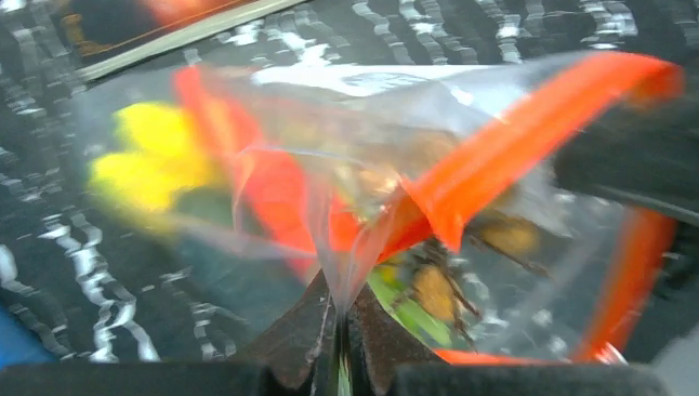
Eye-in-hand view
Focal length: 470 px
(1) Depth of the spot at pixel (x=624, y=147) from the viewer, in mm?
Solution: 123 millimetres.
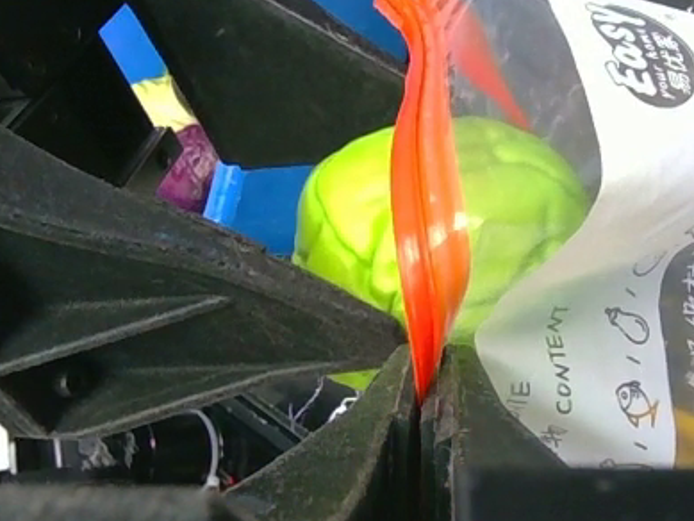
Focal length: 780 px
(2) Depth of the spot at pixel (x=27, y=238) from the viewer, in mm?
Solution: 150 millimetres.
